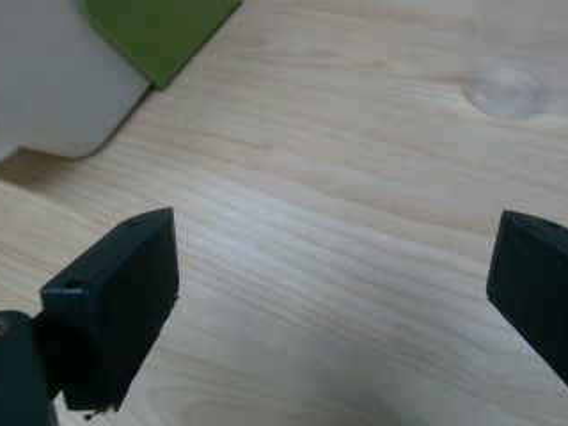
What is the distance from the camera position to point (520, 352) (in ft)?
0.47

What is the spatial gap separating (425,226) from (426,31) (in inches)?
6.55

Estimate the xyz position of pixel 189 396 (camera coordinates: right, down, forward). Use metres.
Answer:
(-0.035, 0.068, 0.143)

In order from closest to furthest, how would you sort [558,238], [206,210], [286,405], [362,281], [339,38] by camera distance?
[558,238] < [286,405] < [362,281] < [206,210] < [339,38]

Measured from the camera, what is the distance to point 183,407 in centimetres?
14.1

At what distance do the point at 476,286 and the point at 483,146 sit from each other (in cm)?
8.3

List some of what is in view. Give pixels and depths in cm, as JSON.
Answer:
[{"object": "green lid", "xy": [158, 27], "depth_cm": 22.8}]

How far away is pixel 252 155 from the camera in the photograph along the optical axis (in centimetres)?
21.0

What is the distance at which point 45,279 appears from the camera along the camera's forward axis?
6.93 inches

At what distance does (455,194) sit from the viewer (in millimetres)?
185

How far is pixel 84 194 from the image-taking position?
20.3cm

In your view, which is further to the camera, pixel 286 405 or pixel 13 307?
pixel 13 307

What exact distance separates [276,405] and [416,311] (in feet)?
0.21

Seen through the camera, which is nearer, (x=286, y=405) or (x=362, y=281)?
(x=286, y=405)

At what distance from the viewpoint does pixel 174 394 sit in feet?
0.47

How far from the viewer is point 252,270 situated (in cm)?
17.0

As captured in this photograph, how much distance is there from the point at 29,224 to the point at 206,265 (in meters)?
0.10

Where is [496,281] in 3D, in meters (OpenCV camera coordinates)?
(0.050, 0.016, 0.089)
